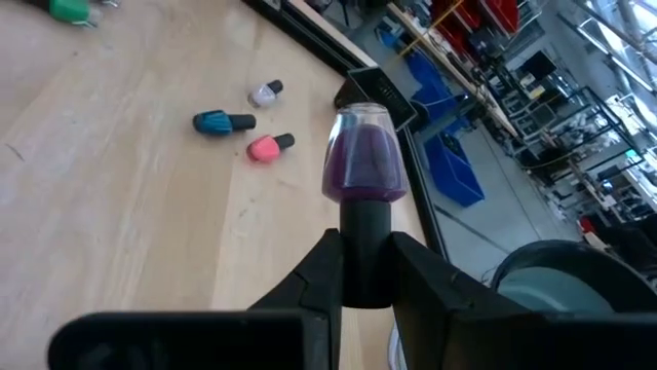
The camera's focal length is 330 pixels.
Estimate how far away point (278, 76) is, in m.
0.44
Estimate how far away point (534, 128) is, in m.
4.83
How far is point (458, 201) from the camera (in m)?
3.14
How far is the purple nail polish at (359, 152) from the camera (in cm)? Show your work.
Real size ~ 2.3 cm
Edges: (326, 152), (400, 152)
Size in the image = 400 - 326 = 74 px
Depth = focal length * real size / size in the image = 330 * 2.3 / 74 = 10.3 cm
